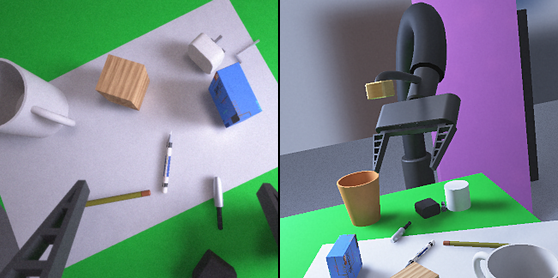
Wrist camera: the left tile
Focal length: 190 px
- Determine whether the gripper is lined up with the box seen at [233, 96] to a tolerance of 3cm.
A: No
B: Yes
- A
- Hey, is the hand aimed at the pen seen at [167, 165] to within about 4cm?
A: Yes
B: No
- B
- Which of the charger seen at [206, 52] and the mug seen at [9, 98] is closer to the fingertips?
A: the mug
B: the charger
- B
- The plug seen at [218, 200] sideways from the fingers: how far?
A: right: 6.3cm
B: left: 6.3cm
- A
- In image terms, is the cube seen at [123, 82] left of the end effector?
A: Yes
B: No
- A
